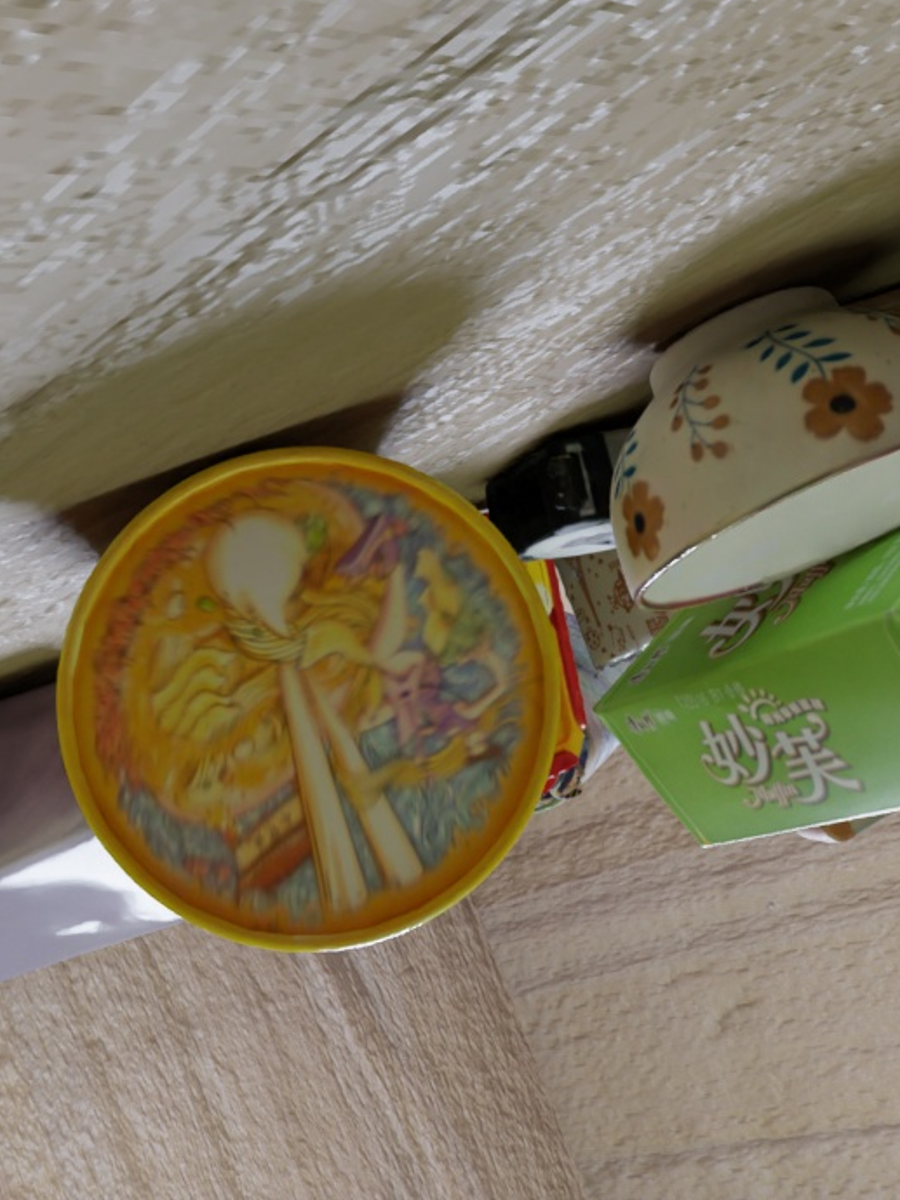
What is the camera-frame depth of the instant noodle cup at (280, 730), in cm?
42.6
